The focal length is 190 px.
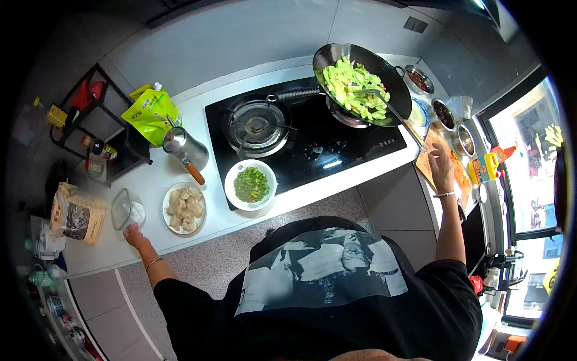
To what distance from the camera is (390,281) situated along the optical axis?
185mm

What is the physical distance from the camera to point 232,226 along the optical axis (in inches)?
22.64

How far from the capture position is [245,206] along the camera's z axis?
52.9cm

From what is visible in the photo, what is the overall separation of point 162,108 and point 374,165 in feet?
2.62

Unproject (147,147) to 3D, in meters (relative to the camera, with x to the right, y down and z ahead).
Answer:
(-0.567, -0.167, 0.572)

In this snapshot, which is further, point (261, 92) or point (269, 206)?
point (261, 92)

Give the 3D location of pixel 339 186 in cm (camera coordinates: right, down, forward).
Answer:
(17.7, -0.7, 62.5)

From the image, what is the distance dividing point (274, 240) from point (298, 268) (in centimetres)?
18.3

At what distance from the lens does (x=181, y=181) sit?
56.4cm

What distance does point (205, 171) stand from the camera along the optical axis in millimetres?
583

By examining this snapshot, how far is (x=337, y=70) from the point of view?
570 mm

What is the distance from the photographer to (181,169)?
1.871 feet

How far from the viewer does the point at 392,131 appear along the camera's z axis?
27.56 inches

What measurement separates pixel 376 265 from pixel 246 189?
429mm

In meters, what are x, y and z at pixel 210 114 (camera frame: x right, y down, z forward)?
(-0.308, -0.295, 0.643)

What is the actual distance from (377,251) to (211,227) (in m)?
0.50

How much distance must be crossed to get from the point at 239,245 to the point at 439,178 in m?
1.34

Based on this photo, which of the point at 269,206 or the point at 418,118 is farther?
the point at 418,118

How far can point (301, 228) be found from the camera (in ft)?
1.34

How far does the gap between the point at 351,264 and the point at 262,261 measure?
145 millimetres
